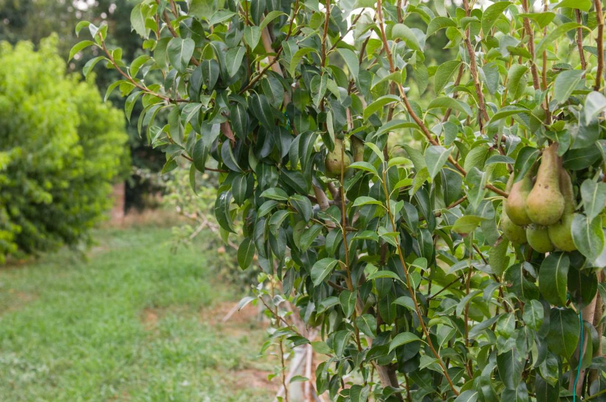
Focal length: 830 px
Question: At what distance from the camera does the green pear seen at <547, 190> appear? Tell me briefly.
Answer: Close to 1117 mm.

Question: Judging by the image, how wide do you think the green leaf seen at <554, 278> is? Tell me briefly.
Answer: Probably around 40 mm.

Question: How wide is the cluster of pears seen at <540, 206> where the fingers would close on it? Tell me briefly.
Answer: About 95 mm.

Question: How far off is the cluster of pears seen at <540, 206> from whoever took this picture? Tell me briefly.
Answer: Close to 1109 mm.

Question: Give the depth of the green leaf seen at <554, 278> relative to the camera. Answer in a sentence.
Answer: It's roughly 1155 mm from the lens.

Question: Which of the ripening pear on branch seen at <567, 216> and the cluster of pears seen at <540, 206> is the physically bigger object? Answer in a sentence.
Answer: That would be the cluster of pears.

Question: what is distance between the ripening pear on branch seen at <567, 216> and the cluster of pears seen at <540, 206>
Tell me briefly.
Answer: roughly 47 mm

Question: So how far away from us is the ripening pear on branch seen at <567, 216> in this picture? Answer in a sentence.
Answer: It's about 1126 mm away.

